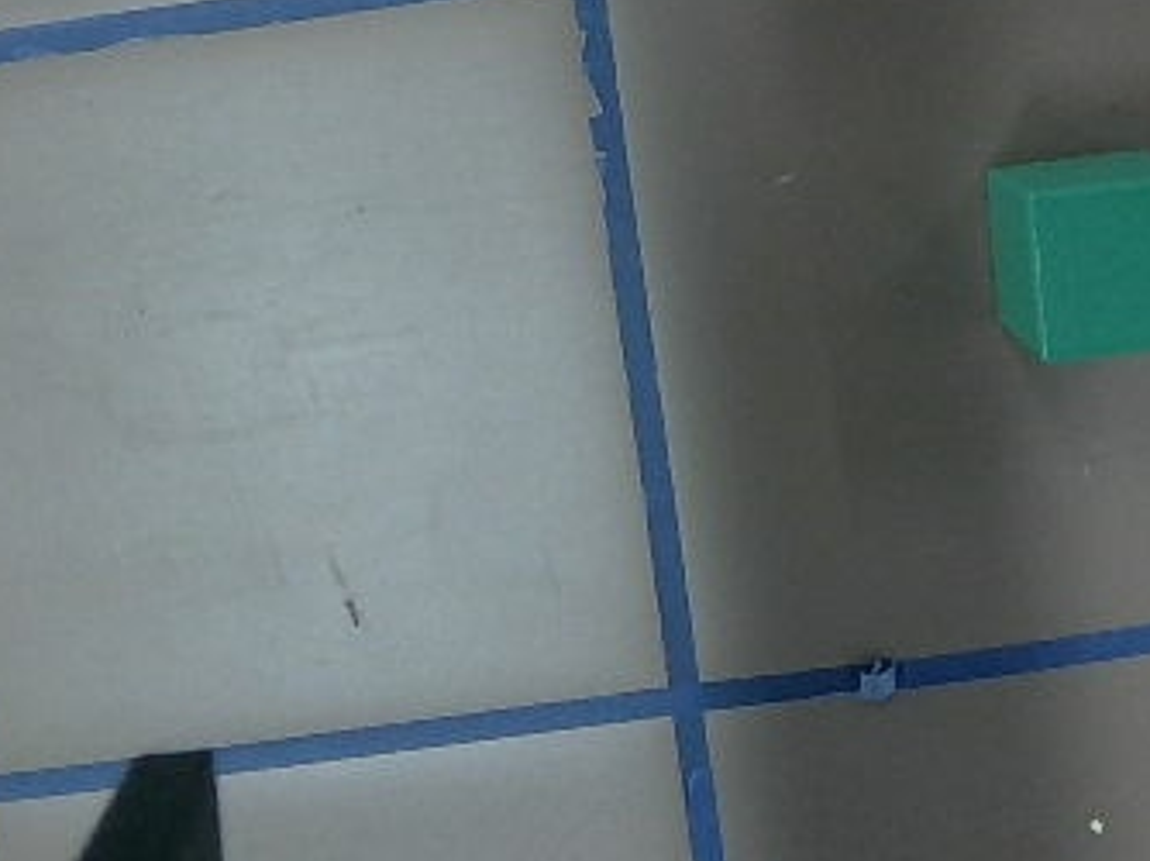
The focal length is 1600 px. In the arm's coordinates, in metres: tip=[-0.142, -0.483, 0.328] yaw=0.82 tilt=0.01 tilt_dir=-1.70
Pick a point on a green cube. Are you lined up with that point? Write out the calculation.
Green cube: pixel (1100, 235)
Spot straight below the gripper: (626, 264)
Gap right in the picture ≈ 0.129 m
Gap up in the picture ≈ 0.013 m
Picture right, in the arm's axes = (cos(yaw), sin(yaw)) = (cos(0.82), sin(0.82)) = (0.682, 0.731)
Picture up, in the arm's axes = (-sin(yaw), cos(yaw)) = (-0.731, 0.682)
Move = gap right × picture right + gap up × picture up = 0.129 × (0.682, 0.731) + 0.013 × (-0.731, 0.682) = (0.078, 0.103) m
Goal = tip + move = (-0.142, -0.483) + (0.078, 0.103) = (-0.064, -0.380) m
Distance to move = √(0.078² + 0.103²) = 0.129 m
Lined up (within 0.02 m)? 0.129 ≥ 0.02, so no
